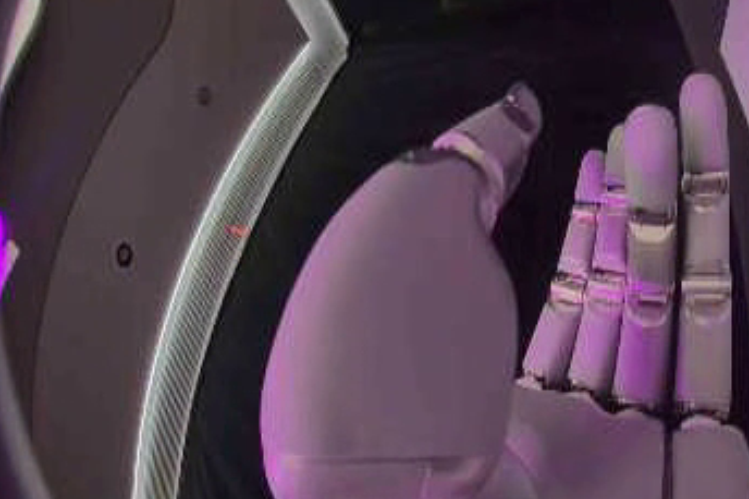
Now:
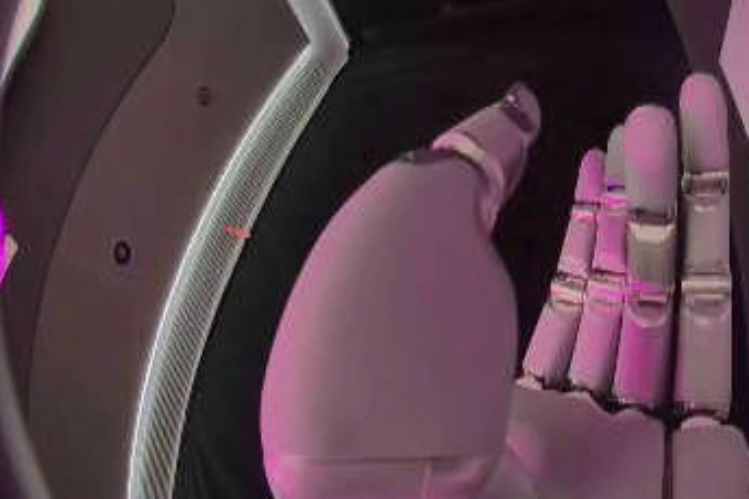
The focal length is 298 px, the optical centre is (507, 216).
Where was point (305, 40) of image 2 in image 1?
[305, 39]
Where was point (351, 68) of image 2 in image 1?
[350, 66]
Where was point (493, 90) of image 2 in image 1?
[493, 89]
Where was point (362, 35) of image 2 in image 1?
[361, 33]
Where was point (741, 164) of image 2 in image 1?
[742, 154]
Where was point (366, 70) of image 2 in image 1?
[366, 68]
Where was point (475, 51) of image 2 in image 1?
[475, 46]
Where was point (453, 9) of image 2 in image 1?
[452, 5]
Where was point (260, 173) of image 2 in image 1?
[260, 173]
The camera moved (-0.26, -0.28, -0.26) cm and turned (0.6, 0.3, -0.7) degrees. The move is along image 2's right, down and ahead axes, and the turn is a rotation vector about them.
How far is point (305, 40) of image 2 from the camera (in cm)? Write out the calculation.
Same point in image 1: (305, 39)
Lens distortion: too large to triangulate
Depth ≈ 146.6 cm
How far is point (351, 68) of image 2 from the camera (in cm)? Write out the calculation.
Same point in image 1: (350, 66)
Lens distortion: too large to triangulate
Depth ≈ 159.9 cm
